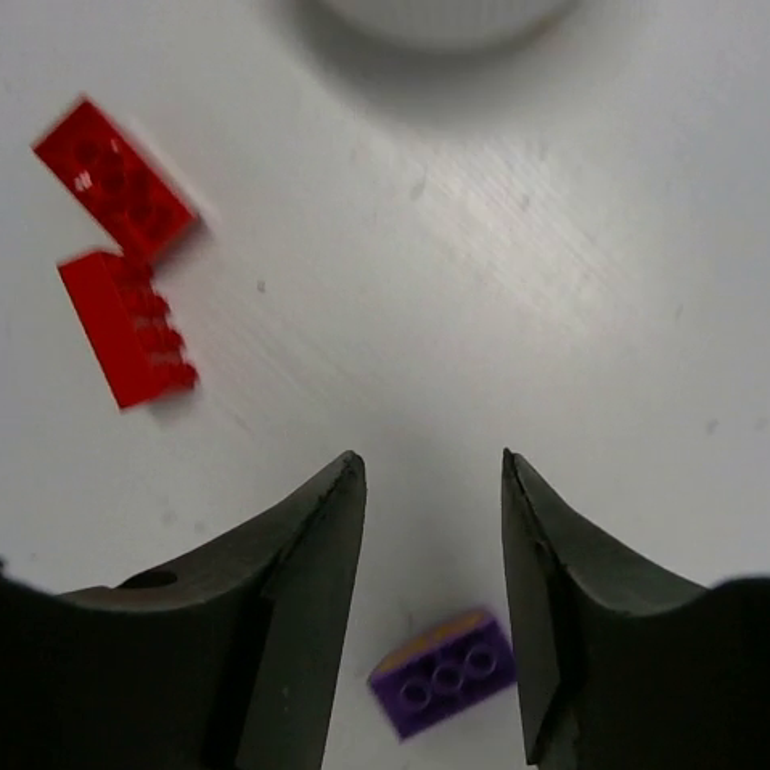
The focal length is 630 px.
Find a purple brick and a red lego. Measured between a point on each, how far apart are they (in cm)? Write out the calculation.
Purple brick: at (460, 663), depth ≈ 27.0 cm
Red lego: at (139, 349), depth ≈ 25.0 cm
Gap across the image ≈ 18.5 cm
Depth gap = 27.0 − 25.0 = 2.0 cm
Total distance = √(gap across the image² + depth gap²) = √(18.5² + 2.0²) = 18.6 cm
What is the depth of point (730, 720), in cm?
3.3
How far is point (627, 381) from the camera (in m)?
0.28
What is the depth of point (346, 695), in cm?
29.5
